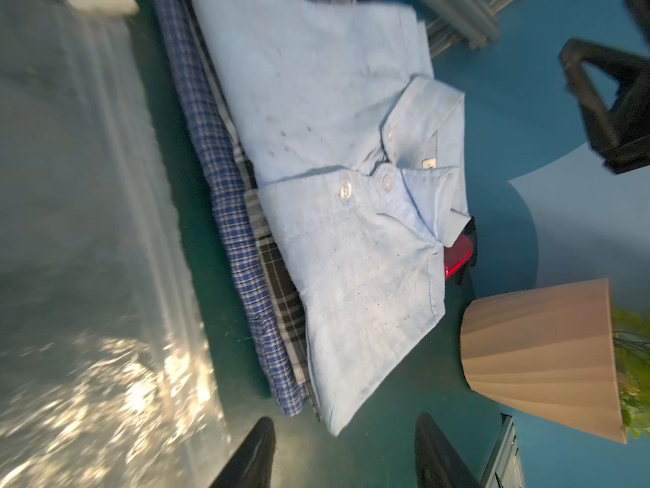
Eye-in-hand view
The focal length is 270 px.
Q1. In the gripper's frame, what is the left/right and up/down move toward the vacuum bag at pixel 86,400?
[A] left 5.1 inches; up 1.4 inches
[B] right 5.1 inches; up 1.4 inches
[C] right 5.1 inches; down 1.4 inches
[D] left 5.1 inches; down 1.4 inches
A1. [D] left 5.1 inches; down 1.4 inches

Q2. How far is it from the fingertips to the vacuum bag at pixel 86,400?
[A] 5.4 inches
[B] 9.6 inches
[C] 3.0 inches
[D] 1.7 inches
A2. [A] 5.4 inches

